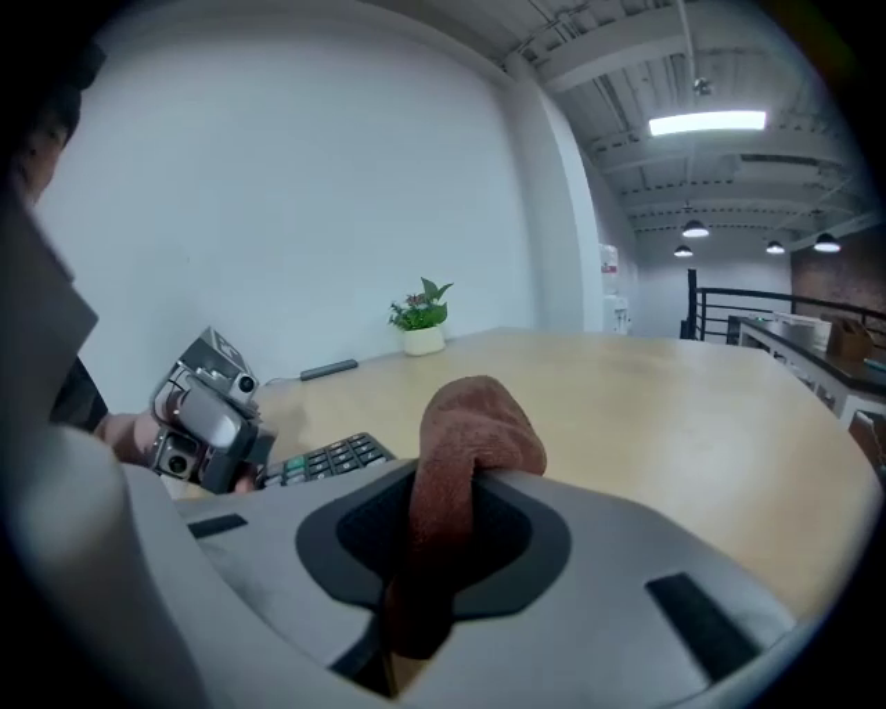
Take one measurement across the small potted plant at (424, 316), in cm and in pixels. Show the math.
True span ≈ 16.0 cm
Opposite edges: (392, 313), (445, 319)
Span in the image = sqrt((445 - 392)^2 + (319 - 313)^2) = 53 px
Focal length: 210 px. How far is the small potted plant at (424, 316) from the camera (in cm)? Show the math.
Distance from the camera = focal length * true span / span in the image = 210 * 16.0 / 53 = 63.4 cm
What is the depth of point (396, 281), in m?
0.699
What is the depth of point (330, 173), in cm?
50.7
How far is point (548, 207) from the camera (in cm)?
105.5
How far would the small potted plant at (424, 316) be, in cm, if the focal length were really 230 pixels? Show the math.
Distance from the camera = focal length * true span / span in the image = 230 * 16.0 / 53 = 69.4 cm
